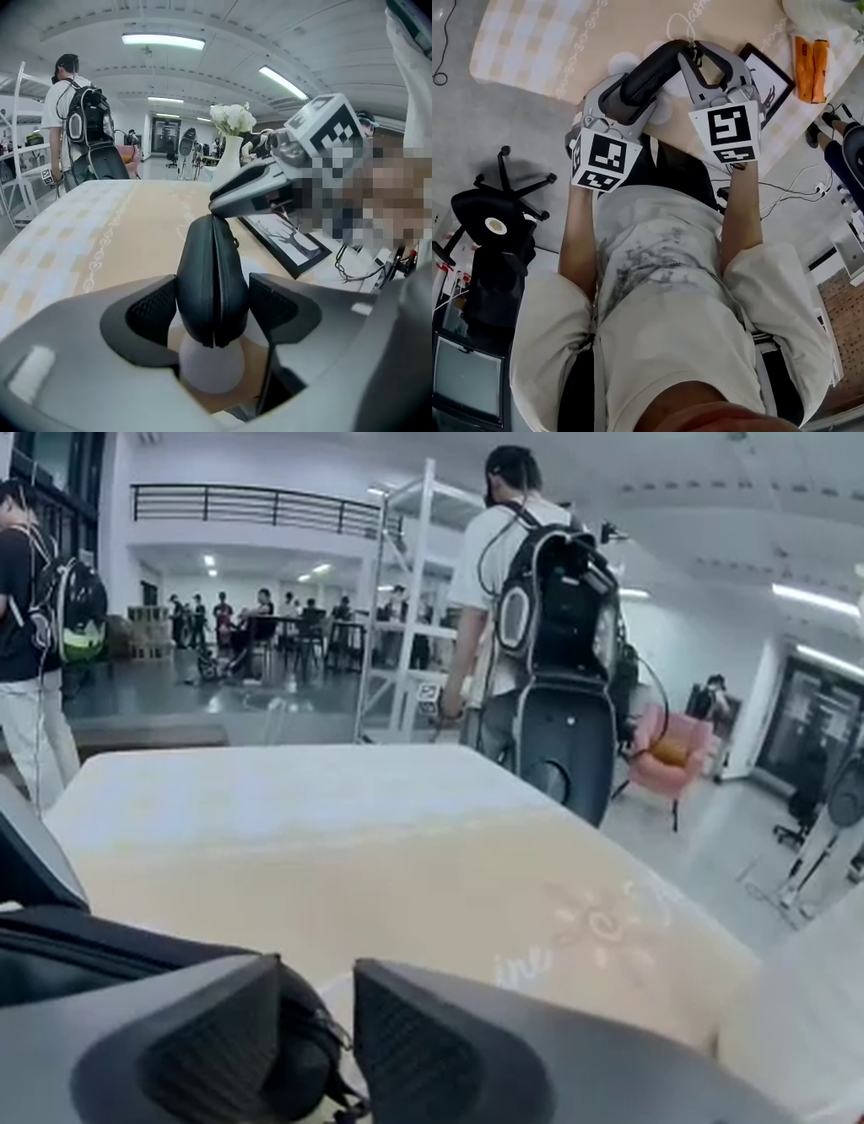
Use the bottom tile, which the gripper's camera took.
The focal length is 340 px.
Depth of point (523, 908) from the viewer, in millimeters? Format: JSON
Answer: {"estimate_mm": 271}
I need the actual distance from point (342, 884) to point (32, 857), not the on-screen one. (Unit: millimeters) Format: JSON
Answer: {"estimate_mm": 197}
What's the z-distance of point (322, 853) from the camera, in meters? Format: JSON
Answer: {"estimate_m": 0.269}
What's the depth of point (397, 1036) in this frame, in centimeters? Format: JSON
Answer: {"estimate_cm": 7.9}
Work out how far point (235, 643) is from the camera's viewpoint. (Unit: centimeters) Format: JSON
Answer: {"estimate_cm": 323.7}
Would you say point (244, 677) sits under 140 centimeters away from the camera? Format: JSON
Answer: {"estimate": false}
